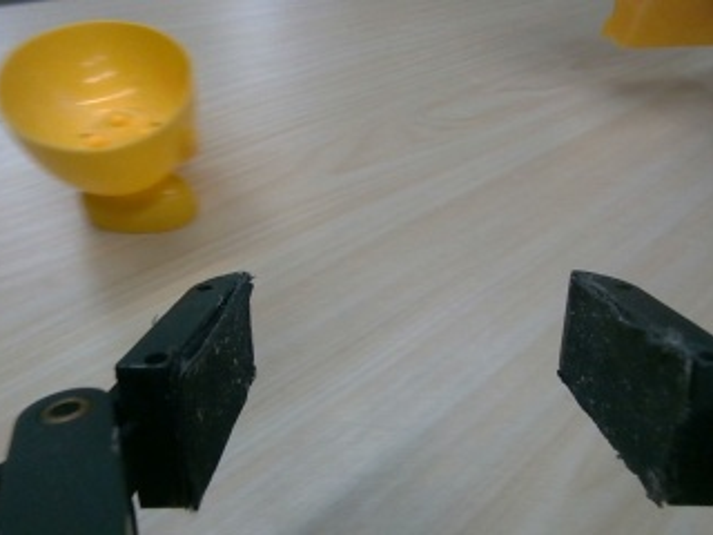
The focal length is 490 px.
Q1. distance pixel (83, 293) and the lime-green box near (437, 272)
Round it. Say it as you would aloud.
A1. No lime-green box visible

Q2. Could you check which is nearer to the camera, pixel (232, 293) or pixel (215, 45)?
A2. Pixel (232, 293)

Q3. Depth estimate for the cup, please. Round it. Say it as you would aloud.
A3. Twenty-three centimetres

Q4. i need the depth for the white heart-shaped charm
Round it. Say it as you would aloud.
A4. No white heart-shaped charm in view

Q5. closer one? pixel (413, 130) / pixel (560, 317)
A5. Pixel (560, 317)

